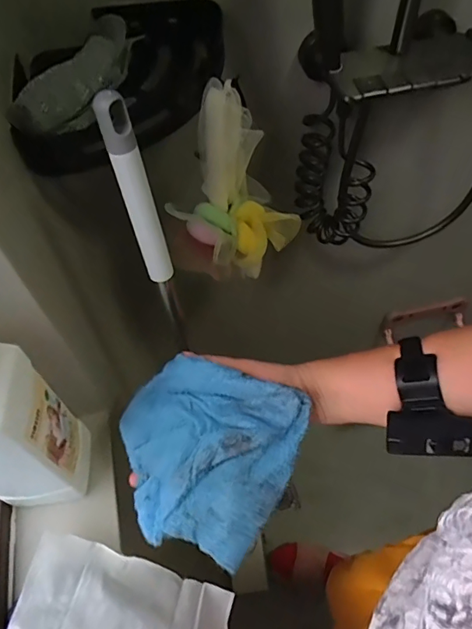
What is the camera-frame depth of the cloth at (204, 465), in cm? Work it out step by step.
Edges: (216, 363), (155, 547)
True size across the view ≈ 17.7 cm
Apparent size = √((216 − 155)² + (547 − 363)²) = 194 px
Focal length ≈ 470 px
Distance from the camera = focal length × true size / apparent size = 470 × 17.7 / 194 = 42.9 cm
